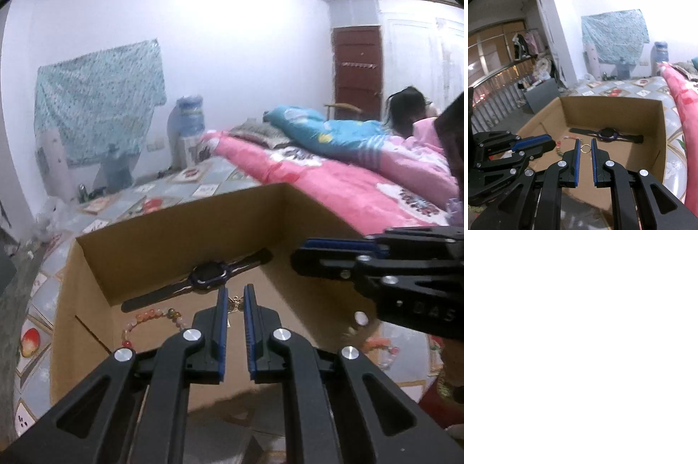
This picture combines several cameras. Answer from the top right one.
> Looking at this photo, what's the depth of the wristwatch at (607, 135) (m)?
The distance between the camera and the wristwatch at (607, 135) comes out to 0.281 meters.
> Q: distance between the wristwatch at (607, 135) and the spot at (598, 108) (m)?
The direct distance between the wristwatch at (607, 135) and the spot at (598, 108) works out to 0.075 meters.
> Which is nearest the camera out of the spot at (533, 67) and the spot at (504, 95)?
Between the spot at (504, 95) and the spot at (533, 67), the nearer to the camera turns out to be the spot at (504, 95).
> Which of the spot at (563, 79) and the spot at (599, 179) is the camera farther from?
Comparing how far the spot at (563, 79) and the spot at (599, 179) are from the camera, the farther is the spot at (563, 79).
